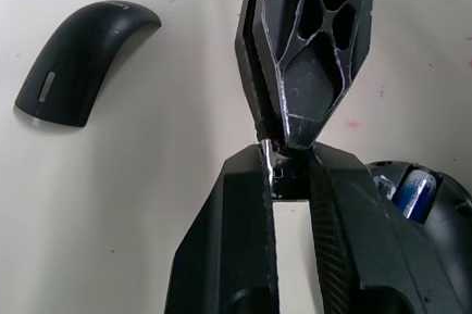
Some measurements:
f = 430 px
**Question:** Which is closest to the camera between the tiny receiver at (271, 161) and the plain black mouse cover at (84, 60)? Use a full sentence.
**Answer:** When the tiny receiver at (271, 161) and the plain black mouse cover at (84, 60) are compared by distance to the camera, the closer is the tiny receiver.

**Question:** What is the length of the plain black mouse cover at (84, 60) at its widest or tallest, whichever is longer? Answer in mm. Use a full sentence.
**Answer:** The overall length of the plain black mouse cover at (84, 60) works out to 98 mm.

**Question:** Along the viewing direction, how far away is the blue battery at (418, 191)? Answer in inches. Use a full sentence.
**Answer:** The camera sees the blue battery at (418, 191) at a depth of 7.0 in.

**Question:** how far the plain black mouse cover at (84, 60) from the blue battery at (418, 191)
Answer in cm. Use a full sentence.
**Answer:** distance from the plain black mouse cover at (84, 60) to the blue battery at (418, 191) is roughly 20.2 cm

